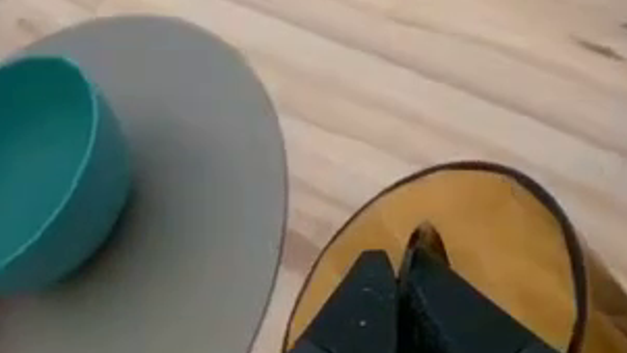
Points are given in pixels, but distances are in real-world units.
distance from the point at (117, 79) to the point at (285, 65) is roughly 124 mm
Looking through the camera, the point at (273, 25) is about 431 mm away.
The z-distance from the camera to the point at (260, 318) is 346 mm.
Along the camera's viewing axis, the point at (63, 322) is 390 mm out.
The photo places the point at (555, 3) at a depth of 364 mm.
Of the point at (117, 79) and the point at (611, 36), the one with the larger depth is the point at (117, 79).
